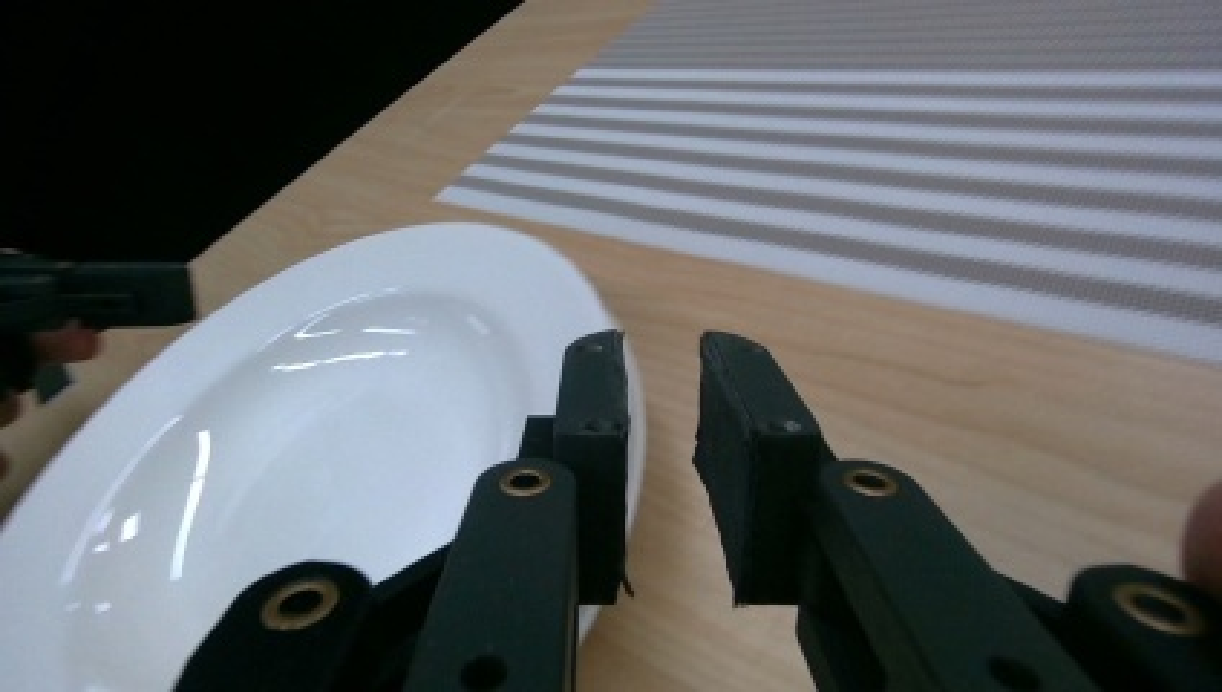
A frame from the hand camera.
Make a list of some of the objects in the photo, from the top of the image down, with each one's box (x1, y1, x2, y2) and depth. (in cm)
striped placemat: [438, 0, 1222, 363]; 23.7 cm
white plate: [0, 222, 617, 692]; 24.4 cm

